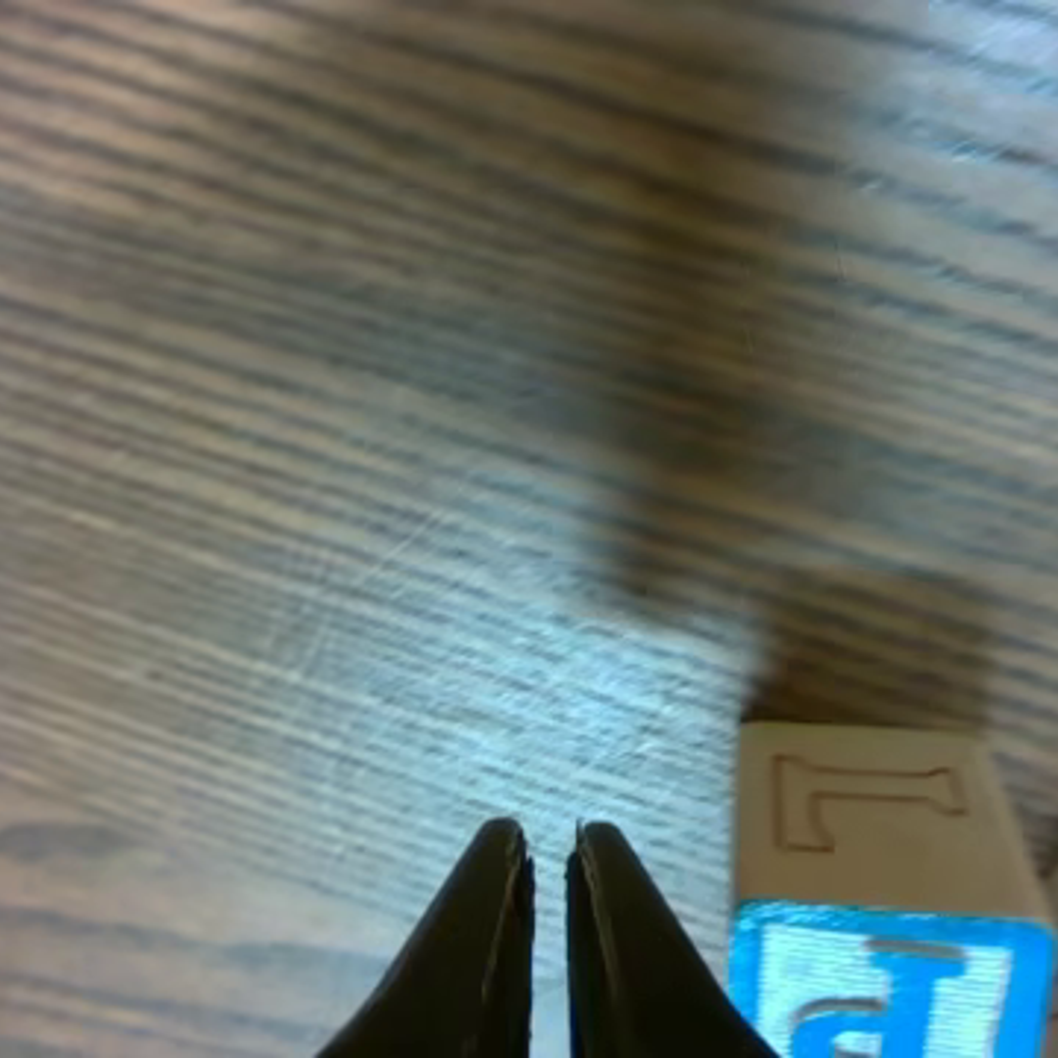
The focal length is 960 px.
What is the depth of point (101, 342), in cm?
11.5
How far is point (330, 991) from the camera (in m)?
0.151
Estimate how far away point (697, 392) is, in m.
0.104
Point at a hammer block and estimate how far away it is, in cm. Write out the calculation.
Position in the image: (894, 936)
Opposite edges: (736, 888), (1044, 900)
Size in pixels = √((1044 - 736)² + (900 - 888)²) = 308 px
Actual size ≈ 2.9 cm
Depth = focal length · actual size / size in pixels = 960 · 2.9 / 308 = 9.0 cm
